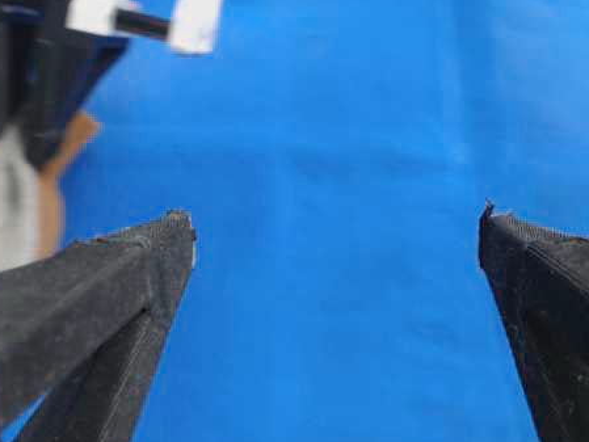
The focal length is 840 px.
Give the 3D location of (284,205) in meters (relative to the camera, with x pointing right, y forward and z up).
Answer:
(-0.005, 0.406, 0.008)

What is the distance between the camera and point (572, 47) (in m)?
0.461

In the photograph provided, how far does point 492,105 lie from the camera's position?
439 millimetres

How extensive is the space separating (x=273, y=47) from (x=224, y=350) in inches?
7.11

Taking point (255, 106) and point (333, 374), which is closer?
point (333, 374)

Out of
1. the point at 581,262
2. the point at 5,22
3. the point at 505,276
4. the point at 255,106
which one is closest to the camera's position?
the point at 581,262

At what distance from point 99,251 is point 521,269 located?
69mm

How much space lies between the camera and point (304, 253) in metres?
0.391

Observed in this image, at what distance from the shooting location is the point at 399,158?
0.421m

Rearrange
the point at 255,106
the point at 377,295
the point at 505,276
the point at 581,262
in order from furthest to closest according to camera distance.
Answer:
1. the point at 255,106
2. the point at 377,295
3. the point at 505,276
4. the point at 581,262

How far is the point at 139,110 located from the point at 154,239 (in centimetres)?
30.7

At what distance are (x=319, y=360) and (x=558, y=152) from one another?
0.546ft

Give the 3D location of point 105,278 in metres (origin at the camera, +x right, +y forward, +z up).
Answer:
(-0.027, 0.122, -0.008)

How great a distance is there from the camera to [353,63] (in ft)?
1.492

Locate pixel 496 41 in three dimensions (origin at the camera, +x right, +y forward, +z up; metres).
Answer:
(0.114, 0.464, 0.101)

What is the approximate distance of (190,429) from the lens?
34.8 centimetres

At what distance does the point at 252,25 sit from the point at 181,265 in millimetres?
332

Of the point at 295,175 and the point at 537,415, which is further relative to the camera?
the point at 295,175

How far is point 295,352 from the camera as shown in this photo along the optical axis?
366mm

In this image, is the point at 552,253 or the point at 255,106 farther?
the point at 255,106

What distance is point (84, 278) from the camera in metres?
0.120

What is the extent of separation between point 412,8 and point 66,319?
15.93 inches

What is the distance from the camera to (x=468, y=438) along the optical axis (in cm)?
34.2
